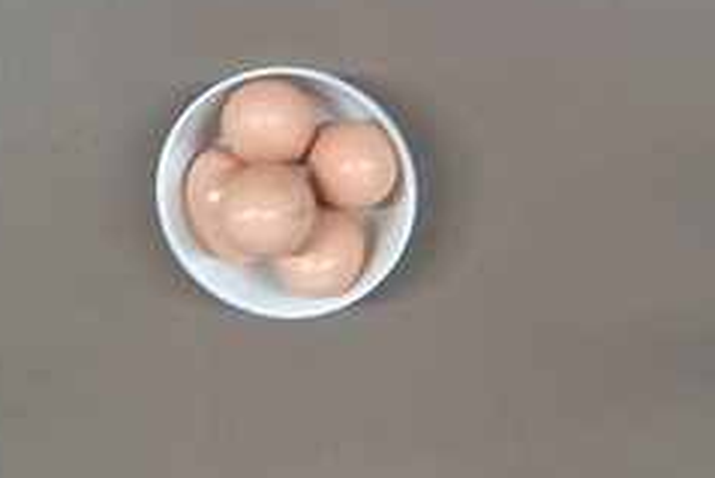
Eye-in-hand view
Measured from the camera, the white round bowl at x=250, y=287 is 56.1 centimeters away.
The camera sees the egg at x=271, y=112 at a depth of 52.1 centimeters.
A string stretched from the egg at x=271, y=112 to the white round bowl at x=250, y=287 would measure 9.0 centimeters.
The real-world width of the white round bowl at x=250, y=287 is close to 12.1 centimeters.
The physical width of the egg at x=271, y=112 comes out to 4.1 centimeters.
